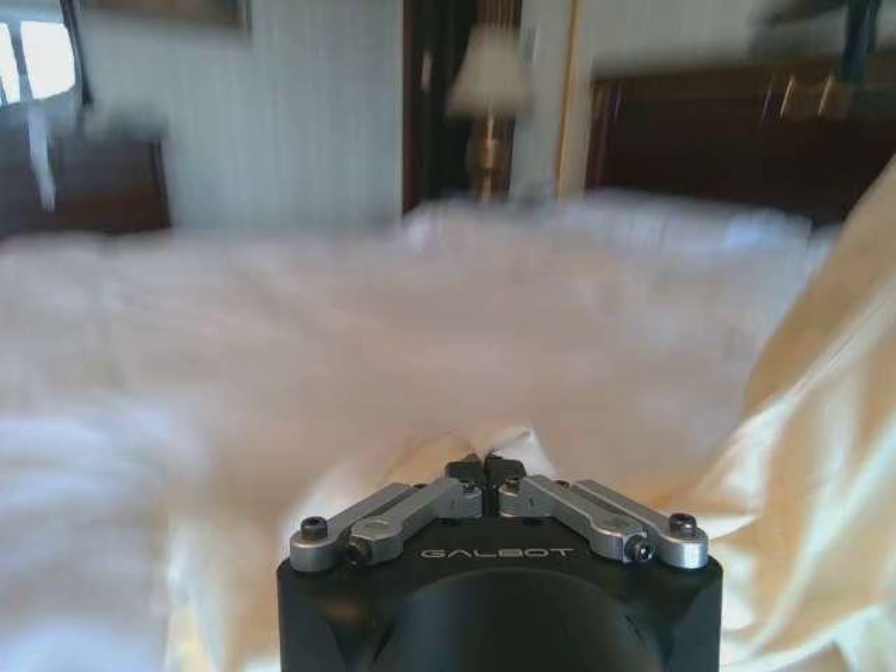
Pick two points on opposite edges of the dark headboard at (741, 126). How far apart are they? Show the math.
Real size: about 44.9 cm
Endpoints: (737, 64), (747, 201)
Size in pixels = sqrt((747 - 737)^2 + (201 - 64)^2) = 137 px
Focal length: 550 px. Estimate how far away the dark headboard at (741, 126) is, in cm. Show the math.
Distance from the camera = focal length * real size / size in pixels = 550 * 44.9 / 137 = 180.3 cm
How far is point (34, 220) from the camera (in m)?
2.450
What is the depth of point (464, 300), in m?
1.068
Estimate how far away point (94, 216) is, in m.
2.576
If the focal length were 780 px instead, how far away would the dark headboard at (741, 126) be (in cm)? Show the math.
Distance from the camera = focal length * real size / size in pixels = 780 * 44.9 / 137 = 255.6 cm
